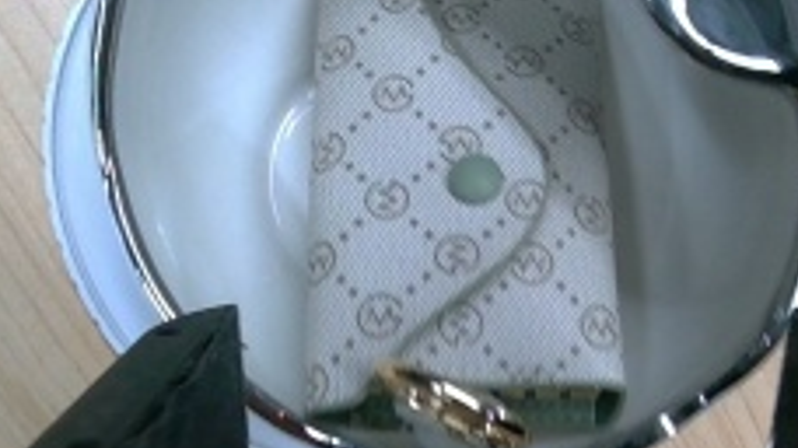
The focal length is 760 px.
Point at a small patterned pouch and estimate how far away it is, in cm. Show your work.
Position in the image: (463, 246)
Endpoints: (312, 180), (606, 186)
Size in pixels = √((606 - 312)² + (186 - 180)²) = 294 px
True size ≈ 5.9 cm
Depth = focal length · true size / size in pixels = 760 · 5.9 / 294 = 15.3 cm
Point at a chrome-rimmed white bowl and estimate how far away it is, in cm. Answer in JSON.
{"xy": [719, 120], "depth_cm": 13.7}
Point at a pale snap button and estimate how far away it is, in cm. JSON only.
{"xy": [477, 176], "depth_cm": 14.9}
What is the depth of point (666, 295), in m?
0.146
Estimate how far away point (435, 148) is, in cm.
15.1
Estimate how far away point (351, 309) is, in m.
0.143
